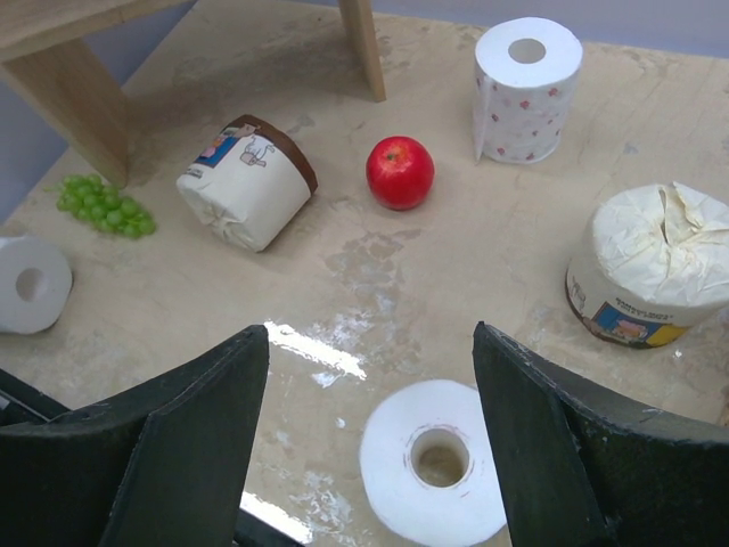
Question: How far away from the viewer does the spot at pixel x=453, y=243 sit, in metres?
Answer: 0.503

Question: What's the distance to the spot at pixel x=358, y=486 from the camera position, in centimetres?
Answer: 40.7

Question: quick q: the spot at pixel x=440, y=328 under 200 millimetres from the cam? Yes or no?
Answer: No

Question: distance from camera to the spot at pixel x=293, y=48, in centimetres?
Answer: 70.6

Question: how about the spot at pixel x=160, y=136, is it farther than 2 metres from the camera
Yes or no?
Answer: No

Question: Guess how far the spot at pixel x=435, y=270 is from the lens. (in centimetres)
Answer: 49.1

